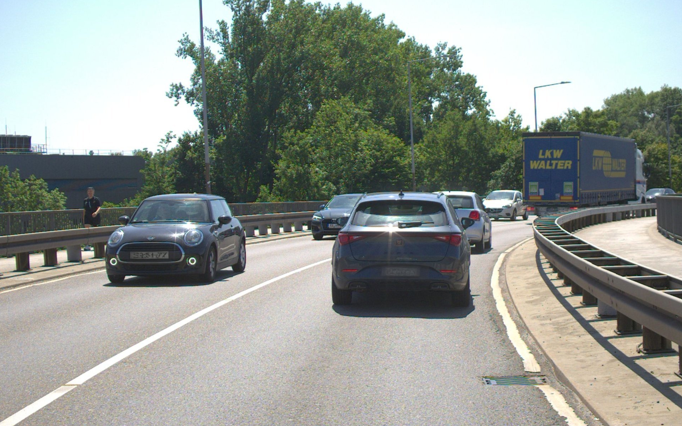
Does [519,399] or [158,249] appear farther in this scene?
[158,249]

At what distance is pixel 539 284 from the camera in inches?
686

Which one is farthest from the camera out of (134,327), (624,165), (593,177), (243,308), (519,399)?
(624,165)

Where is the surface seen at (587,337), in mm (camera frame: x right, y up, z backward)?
(2310, -1165, -11465)

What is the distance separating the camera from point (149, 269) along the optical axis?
1953cm

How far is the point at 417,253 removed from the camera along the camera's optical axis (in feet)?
46.6

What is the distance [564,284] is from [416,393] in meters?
8.35

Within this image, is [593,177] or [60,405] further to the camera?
[593,177]

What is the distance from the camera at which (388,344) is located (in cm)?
1186

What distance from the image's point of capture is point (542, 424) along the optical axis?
25.5 feet

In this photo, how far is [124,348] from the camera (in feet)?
38.0

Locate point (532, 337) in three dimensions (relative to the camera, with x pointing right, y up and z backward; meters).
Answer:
(1.90, -1.22, -12.11)

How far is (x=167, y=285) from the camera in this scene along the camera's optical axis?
18930mm

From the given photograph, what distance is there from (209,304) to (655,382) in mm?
8080

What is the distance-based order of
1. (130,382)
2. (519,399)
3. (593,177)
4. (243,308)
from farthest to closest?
(593,177) > (243,308) > (130,382) > (519,399)

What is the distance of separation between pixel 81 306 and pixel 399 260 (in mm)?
4539

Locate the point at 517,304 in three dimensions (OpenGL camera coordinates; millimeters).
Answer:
(2213, -1129, -15268)

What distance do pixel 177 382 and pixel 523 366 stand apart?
2.89m

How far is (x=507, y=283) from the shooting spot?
1853cm

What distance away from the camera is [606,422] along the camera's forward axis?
7.76 m

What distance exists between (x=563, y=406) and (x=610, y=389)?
0.51 metres

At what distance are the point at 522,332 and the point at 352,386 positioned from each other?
370 centimetres
